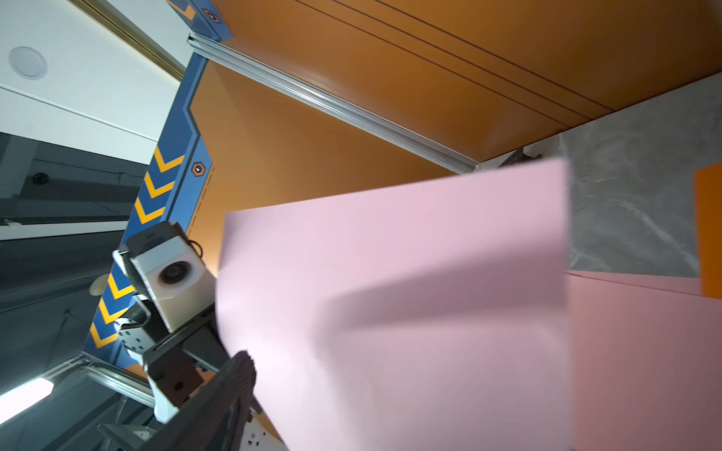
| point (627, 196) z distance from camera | 11.2 inches. |
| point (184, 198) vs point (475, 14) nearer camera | Point (475, 14). |
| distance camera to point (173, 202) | 31.8 inches. |
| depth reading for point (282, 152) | 31.6 inches. |
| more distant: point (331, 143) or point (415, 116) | Point (331, 143). |
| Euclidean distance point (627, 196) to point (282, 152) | 30.1 inches. |
